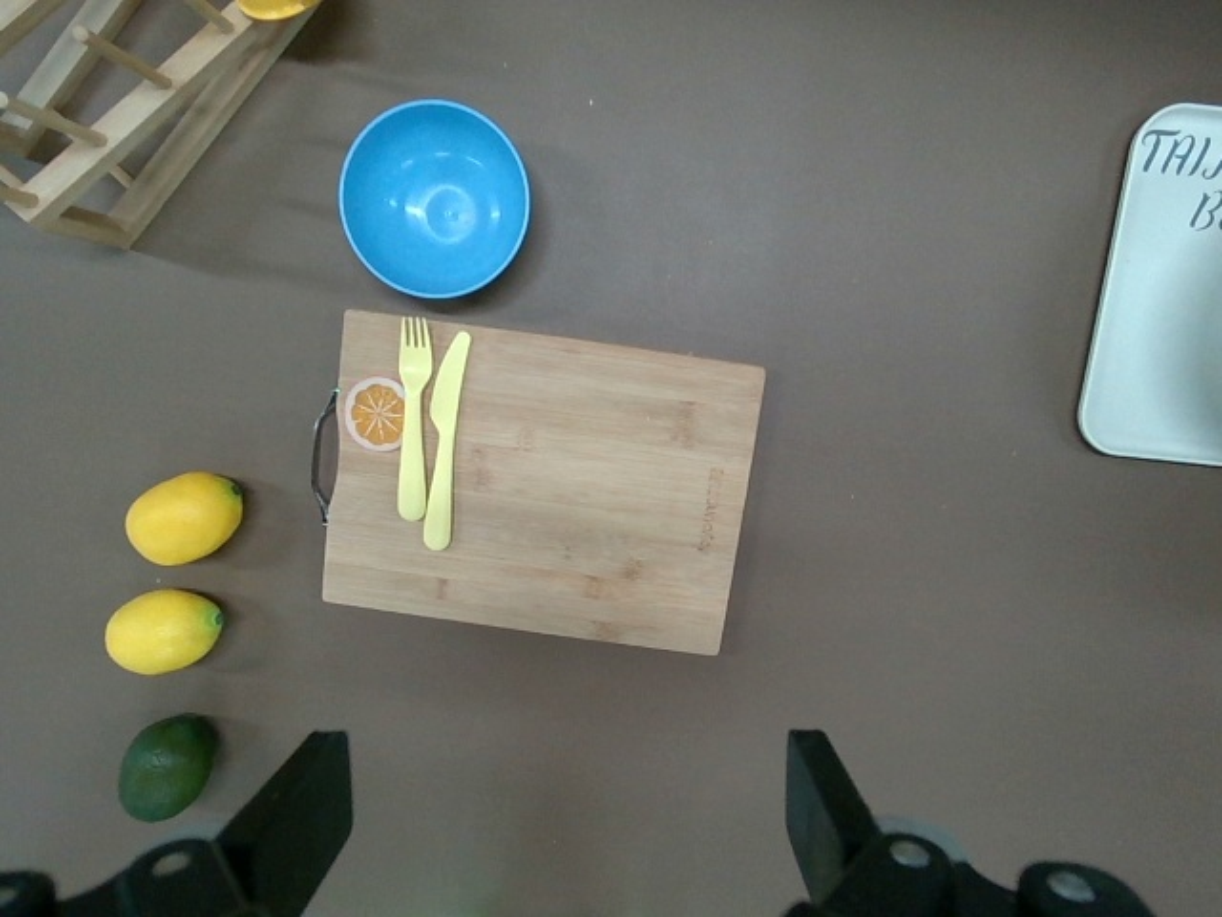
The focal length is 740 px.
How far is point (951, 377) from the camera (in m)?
0.58
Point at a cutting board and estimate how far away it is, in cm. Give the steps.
Position in the image: (604, 457)
Opposite edges: (338, 455), (741, 512)
Span in pixels = √((741 - 338)² + (512 - 455)²) = 407 px
True span ≈ 32.0 cm
Depth = focal length · true span / span in pixels = 740 · 32.0 / 407 = 58.2 cm
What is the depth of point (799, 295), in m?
0.57
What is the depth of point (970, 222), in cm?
56.7
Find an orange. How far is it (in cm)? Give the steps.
Position in the image: (375, 400)
Opposite edges: (374, 377), (374, 449)
Span in pixels = 449 - 377 = 72 px
True span ≈ 5.6 cm
Depth = focal length · true span / span in pixels = 740 · 5.6 / 72 = 57.6 cm
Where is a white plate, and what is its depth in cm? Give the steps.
Position in the image: (1152, 392)
Opposite edges: (1150, 119), (1150, 457)
Span in pixels = 457 - 119 = 338 px
True span ≈ 25.7 cm
Depth = focal length · true span / span in pixels = 740 · 25.7 / 338 = 56.3 cm
